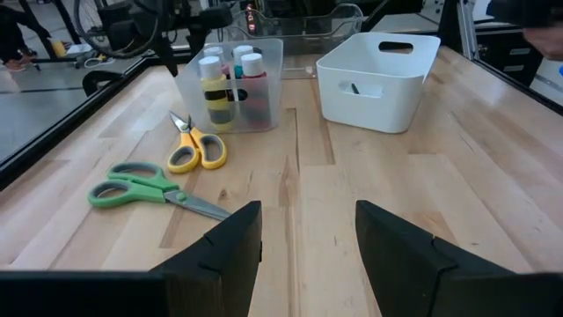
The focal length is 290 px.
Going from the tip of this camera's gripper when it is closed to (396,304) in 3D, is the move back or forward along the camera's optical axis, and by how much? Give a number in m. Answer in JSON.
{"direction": "back", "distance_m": 0.033}

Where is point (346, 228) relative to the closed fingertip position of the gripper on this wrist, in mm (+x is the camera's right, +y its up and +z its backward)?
(47, -43, -152)

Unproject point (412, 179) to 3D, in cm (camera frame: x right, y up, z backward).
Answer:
(13.8, -1.9, -30.7)

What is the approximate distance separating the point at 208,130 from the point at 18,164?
247 mm

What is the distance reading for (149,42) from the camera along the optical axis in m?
0.421

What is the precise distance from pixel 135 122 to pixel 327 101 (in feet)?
1.022

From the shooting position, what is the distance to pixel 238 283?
7.1 cm

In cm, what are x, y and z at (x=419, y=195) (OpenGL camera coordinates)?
(13.6, -3.4, -28.7)

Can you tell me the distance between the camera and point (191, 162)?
1.136 ft

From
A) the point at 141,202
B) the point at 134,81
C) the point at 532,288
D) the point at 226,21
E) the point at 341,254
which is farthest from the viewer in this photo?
the point at 134,81

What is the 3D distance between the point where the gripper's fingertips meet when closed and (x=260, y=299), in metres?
0.137

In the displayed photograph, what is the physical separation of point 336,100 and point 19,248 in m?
0.382

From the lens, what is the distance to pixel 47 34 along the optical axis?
3488 mm

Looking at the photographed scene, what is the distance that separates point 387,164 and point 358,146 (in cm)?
4.7

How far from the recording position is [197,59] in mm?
438

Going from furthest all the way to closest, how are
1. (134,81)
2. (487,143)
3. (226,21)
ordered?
(134,81), (226,21), (487,143)

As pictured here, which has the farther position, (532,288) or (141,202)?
(141,202)

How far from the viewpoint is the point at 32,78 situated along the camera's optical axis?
3379 mm

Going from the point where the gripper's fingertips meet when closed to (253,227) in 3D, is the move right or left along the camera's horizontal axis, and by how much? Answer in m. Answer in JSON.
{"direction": "left", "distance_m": 0.019}

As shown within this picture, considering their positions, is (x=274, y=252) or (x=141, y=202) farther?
(x=141, y=202)

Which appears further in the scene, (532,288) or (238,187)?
(238,187)

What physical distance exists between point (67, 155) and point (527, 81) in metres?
0.981

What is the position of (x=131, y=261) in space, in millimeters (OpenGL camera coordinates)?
(-134, -89, -249)

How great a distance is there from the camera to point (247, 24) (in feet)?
2.159

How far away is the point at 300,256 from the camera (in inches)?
9.48

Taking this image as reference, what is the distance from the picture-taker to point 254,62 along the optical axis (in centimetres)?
35.3

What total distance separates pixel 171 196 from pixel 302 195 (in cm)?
14.0
